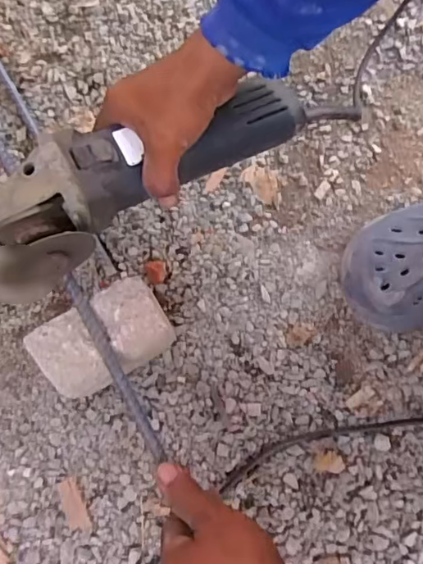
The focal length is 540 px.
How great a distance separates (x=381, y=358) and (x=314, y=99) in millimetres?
276

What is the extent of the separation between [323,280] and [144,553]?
297 mm

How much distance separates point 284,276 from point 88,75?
30.2cm

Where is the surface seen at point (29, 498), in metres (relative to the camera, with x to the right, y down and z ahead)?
(-0.164, 0.192, 0.484)

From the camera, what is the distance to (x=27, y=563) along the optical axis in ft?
1.55

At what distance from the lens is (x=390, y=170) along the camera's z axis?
560mm

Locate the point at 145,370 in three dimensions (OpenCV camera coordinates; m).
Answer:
(-0.063, 0.082, 0.508)

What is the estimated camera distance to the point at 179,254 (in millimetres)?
534

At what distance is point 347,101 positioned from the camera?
22.66 inches

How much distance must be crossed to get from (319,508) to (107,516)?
0.19 m

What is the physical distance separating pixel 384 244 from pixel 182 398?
0.754 ft

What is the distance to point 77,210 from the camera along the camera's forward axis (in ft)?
1.22

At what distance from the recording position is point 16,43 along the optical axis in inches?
22.52

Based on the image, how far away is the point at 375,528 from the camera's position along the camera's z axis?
49.0 cm

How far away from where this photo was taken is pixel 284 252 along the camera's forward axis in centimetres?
54.0

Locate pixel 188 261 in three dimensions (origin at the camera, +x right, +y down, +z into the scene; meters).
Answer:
(-0.023, -0.021, 0.530)

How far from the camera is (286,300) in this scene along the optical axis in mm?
531

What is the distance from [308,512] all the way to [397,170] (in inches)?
13.43
